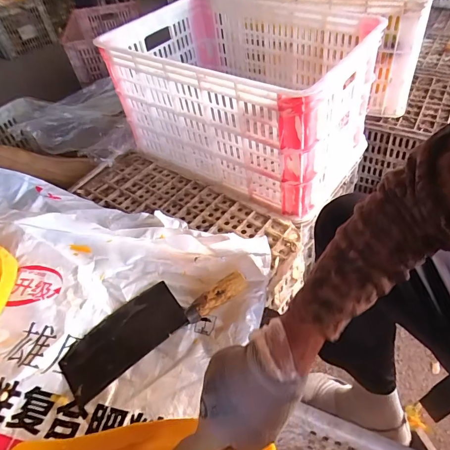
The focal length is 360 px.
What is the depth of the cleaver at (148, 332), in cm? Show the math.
Endpoints: (70, 391), (235, 271)
True size ≈ 29.9 cm
Size in pixels = √((235 - 70)² + (391 - 271)²) = 204 px
Depth = focal length · true size / size in pixels = 360 · 29.9 / 204 = 52.8 cm
